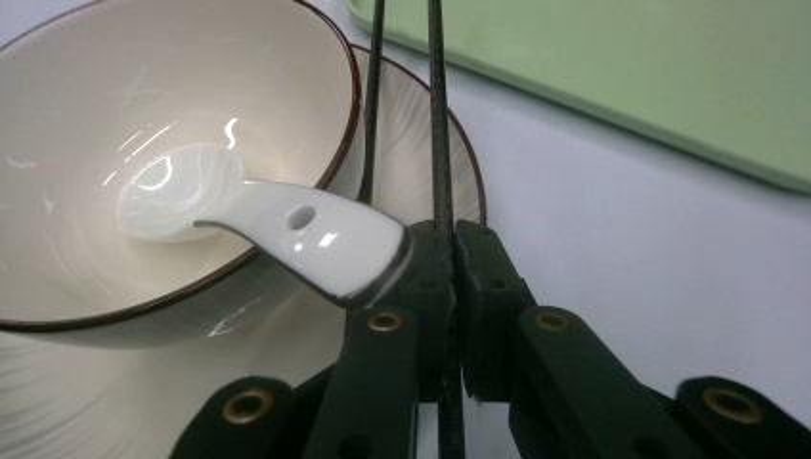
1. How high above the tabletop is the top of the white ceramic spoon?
8.9 centimeters
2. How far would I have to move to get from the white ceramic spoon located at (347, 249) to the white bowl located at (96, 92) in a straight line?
12.5 centimeters
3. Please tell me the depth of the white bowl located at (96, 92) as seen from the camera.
13.6 centimeters
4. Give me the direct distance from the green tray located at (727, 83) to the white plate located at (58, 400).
30.2 centimeters
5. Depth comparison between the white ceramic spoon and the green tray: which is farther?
the green tray
